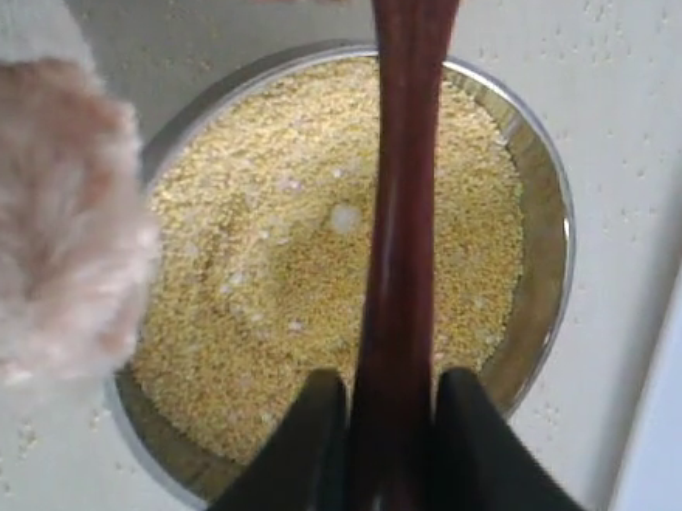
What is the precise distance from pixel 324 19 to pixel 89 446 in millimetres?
154

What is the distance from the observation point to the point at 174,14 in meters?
0.217

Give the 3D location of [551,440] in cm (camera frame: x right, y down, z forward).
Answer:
(9.4, 8.3, 34.3)

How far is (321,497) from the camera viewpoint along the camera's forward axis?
8.3 cm

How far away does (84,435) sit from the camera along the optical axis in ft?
0.823

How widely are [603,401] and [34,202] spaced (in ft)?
1.004

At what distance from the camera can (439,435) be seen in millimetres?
102

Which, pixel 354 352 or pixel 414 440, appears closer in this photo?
pixel 414 440

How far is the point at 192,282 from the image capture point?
0.673 ft

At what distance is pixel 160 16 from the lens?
21.6cm

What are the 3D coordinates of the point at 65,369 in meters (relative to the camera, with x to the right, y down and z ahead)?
(-0.036, 0.015, 0.105)

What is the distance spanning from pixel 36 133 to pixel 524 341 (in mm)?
167

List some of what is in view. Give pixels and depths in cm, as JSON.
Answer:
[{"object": "heaped millet", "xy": [242, 270], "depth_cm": 21.2}, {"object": "wooden spoon", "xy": [405, 178], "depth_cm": 10.6}]

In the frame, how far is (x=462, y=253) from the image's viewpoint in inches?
9.13

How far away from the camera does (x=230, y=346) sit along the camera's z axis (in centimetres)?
21.6

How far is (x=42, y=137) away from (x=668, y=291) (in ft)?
1.008

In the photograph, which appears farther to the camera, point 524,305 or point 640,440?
point 640,440

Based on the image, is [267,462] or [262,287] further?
[262,287]
